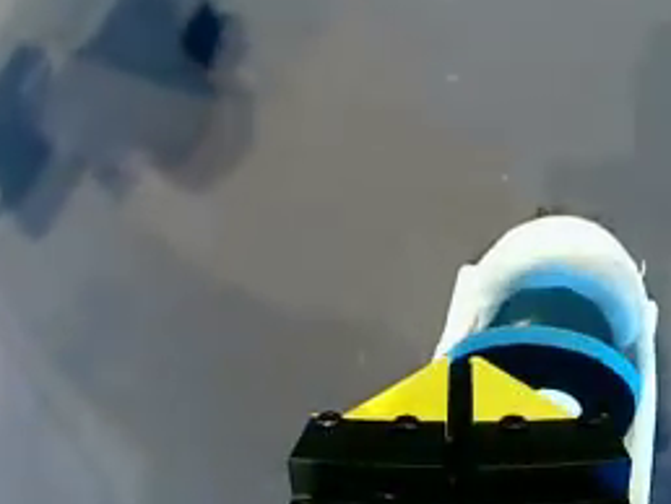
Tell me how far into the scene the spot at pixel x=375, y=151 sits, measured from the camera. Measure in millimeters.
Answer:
277 mm
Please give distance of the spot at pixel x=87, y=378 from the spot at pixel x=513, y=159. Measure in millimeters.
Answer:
284 mm
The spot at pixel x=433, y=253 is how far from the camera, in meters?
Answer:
0.258 m
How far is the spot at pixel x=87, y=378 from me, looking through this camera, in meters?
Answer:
0.318 m
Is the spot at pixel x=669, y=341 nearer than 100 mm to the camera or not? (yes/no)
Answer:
No
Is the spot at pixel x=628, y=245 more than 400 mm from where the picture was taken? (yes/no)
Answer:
No
